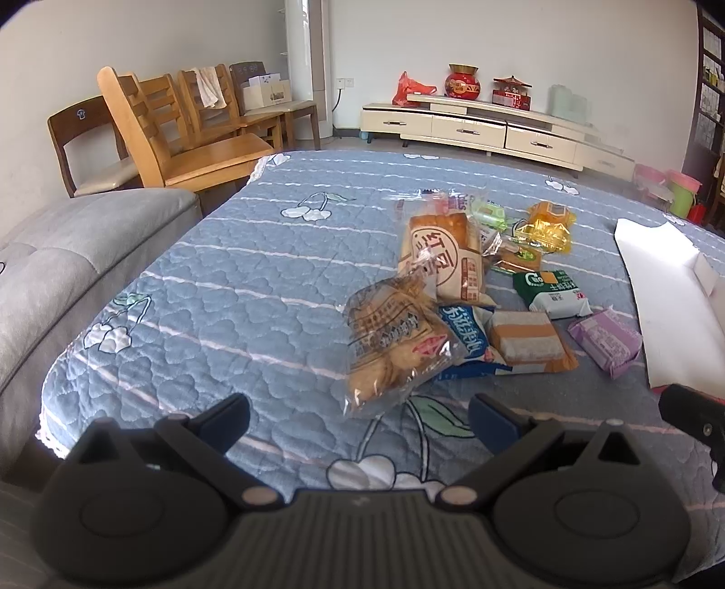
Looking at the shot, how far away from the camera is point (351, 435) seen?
18.8cm

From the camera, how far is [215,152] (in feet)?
3.184

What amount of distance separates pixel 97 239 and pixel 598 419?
791 mm

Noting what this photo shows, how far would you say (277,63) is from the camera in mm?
2096

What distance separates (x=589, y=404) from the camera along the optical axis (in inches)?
7.48

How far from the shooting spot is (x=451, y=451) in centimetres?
17.8

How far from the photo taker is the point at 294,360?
0.759 feet

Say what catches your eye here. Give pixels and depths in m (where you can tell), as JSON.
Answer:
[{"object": "grey sofa", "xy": [59, 254]}, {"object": "orange-and-white pack", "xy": [528, 340], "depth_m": 0.214}, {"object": "tall bread bag", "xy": [442, 258], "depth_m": 0.231}, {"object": "blue quilted table", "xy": [235, 290], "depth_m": 0.293}]

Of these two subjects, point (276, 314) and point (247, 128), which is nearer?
point (276, 314)

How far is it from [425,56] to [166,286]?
8.993 feet

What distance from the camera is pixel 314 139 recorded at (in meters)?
2.253

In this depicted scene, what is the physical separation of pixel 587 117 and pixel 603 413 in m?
2.804

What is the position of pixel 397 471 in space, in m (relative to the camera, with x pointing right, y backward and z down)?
(0.020, -0.170, 0.083)

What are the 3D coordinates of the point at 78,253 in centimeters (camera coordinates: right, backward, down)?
(-54.4, -47.5, -12.4)

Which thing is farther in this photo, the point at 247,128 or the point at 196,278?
the point at 247,128

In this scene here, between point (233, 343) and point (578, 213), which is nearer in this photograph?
point (233, 343)

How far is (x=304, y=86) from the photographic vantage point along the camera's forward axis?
2.188 meters

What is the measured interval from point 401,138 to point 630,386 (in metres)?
2.627
